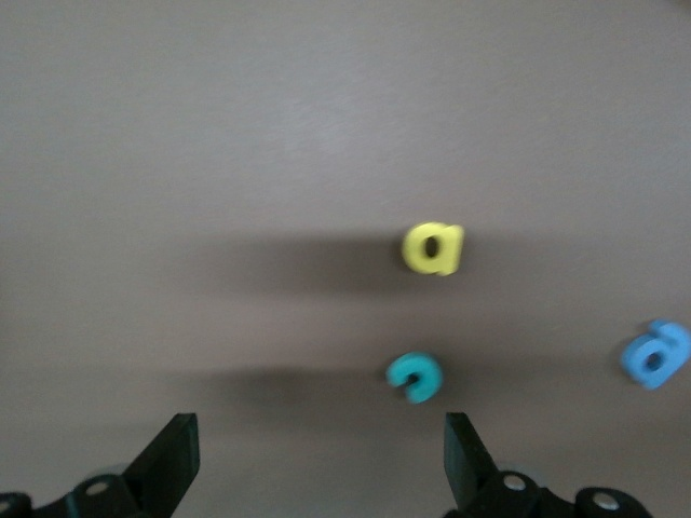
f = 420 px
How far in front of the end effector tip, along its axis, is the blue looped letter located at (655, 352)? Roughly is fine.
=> 5 centimetres
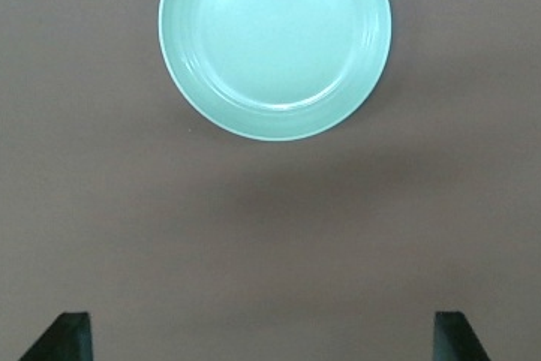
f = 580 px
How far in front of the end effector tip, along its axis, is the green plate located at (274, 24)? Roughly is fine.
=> 35 centimetres
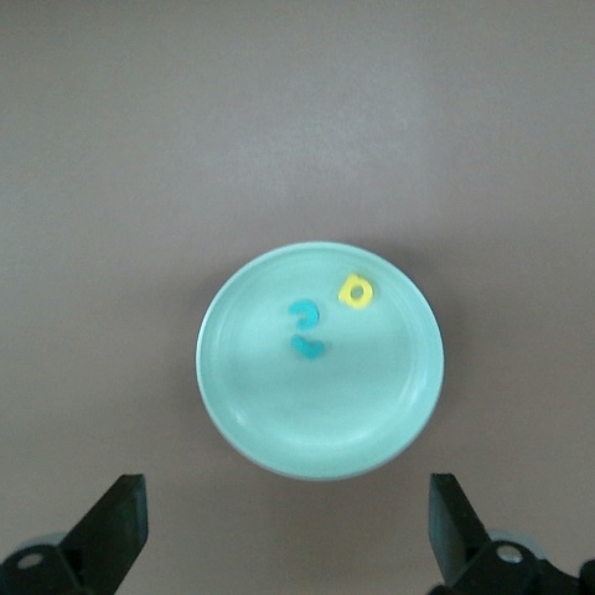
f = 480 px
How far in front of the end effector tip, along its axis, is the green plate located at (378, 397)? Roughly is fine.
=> 24 centimetres
